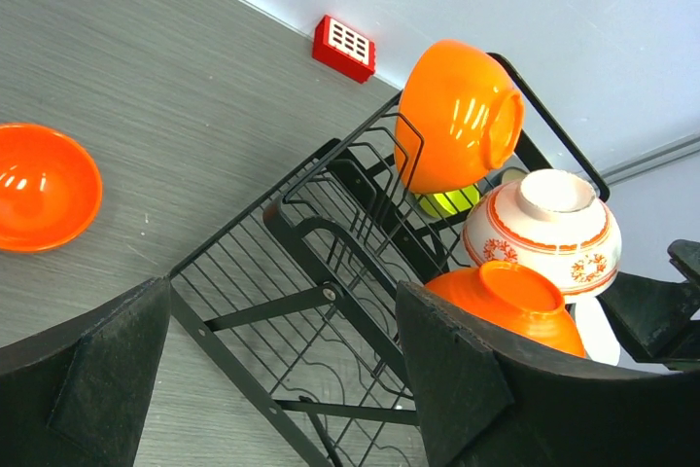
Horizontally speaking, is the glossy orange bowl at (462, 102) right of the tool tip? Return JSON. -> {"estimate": true}
